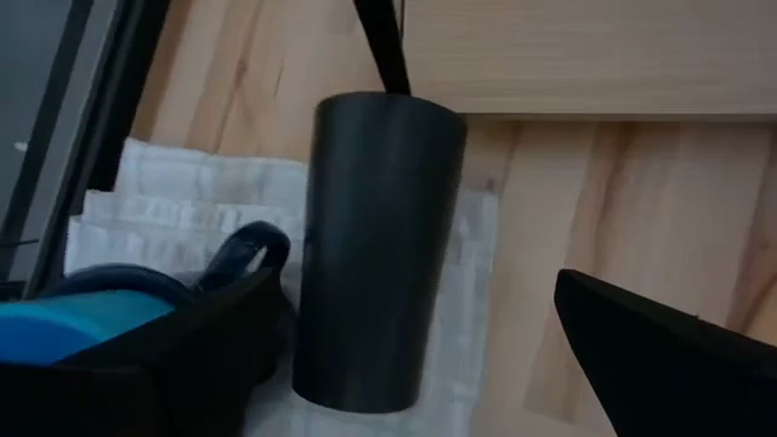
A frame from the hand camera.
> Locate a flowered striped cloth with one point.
I don't see the flowered striped cloth anywhere in the frame.
> Give a pixel on a folded white cloth, and its distance along the optical axis in millimeters.
(182, 199), 249 millimetres
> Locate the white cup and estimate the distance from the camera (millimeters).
I don't see any white cup in this image.
> Can the camera see the black cup right now? Yes or no?
Yes
